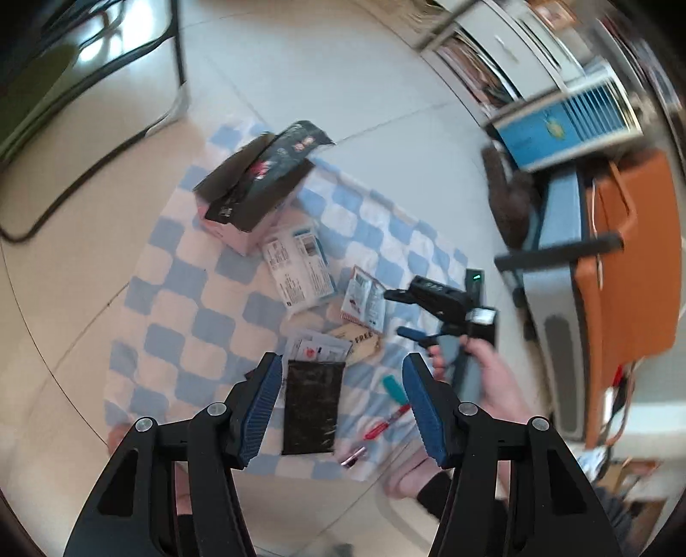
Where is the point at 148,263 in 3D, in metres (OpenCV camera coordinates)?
(-0.216, -0.030, 0.244)

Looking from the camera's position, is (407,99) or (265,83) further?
(407,99)

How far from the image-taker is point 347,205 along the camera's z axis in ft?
1.179

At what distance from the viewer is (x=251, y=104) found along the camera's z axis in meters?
0.307

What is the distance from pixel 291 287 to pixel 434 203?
30.5 centimetres

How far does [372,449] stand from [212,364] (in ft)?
0.858

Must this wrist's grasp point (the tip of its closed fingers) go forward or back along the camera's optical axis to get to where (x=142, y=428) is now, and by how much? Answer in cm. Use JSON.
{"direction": "back", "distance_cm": 7.3}

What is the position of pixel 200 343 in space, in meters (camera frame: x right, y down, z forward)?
(-0.155, 0.060, 0.264)

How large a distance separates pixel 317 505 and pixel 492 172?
816mm

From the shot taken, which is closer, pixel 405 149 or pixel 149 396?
pixel 149 396

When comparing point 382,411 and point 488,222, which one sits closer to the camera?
point 382,411

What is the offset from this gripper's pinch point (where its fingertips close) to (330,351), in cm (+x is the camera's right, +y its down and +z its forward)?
(-1.0, 4.3, 20.0)

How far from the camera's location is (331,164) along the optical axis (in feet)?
1.161

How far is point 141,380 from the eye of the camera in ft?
0.745

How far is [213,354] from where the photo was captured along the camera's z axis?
269 millimetres

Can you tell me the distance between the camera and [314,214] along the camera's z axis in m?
0.337

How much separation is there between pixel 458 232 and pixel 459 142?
25.4 centimetres

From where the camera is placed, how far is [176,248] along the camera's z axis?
260 mm

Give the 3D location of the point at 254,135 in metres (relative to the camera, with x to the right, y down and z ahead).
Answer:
(-0.116, -0.215, 0.308)

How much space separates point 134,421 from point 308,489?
25.3 cm

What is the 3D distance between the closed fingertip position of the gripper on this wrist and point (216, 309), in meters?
0.201

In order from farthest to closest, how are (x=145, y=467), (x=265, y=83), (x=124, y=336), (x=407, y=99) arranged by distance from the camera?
(x=407, y=99), (x=265, y=83), (x=124, y=336), (x=145, y=467)

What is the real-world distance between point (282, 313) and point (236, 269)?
0.076 meters

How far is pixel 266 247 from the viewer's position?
0.307m

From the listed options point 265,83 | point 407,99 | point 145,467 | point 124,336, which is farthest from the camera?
point 407,99

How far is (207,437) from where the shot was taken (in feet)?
0.200

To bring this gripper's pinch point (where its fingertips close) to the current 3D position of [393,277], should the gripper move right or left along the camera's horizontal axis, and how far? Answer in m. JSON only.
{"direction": "right", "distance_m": 0.080}
